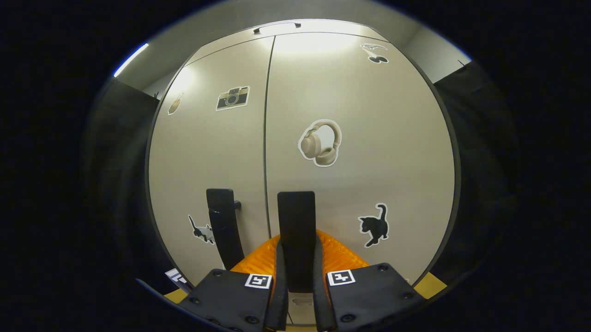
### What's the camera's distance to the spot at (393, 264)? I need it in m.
0.132

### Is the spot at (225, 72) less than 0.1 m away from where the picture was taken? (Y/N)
N

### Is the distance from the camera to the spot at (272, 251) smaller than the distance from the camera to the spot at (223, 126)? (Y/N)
Y

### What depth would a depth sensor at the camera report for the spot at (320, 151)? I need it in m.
0.155

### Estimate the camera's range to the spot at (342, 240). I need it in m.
0.146

